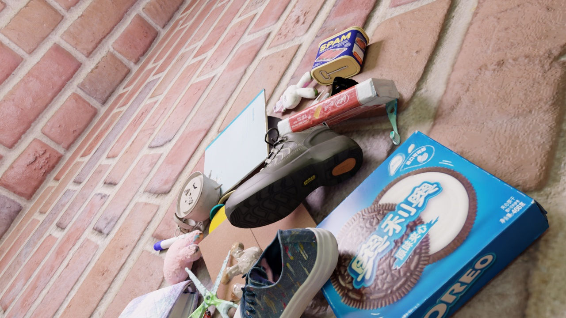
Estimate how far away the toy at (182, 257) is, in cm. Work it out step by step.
Edge pixels: (199, 230), (166, 282)
Physical span ~ 11.9 cm
Span in the image = sqrt((199 - 166)**2 + (282 - 230)**2) = 62 px
Focal length ~ 410 px
Depth = focal length * physical span / span in the image = 410 * 11.9 / 62 = 78.7 cm
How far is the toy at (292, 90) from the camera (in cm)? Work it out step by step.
Edge pixels: (273, 112), (317, 90)
Physical span ~ 11.2 cm
Span in the image = sqrt((317 - 273)**2 + (112 - 90)**2) = 49 px
Depth = focal length * physical span / span in the image = 410 * 11.2 / 49 = 93.7 cm
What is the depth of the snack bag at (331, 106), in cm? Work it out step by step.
Edge pixels: (277, 129), (394, 83)
Physical span ~ 22.5 cm
Span in the image = sqrt((394 - 277)**2 + (129 - 83)**2) = 126 px
Depth = focal length * physical span / span in the image = 410 * 22.5 / 126 = 73.2 cm
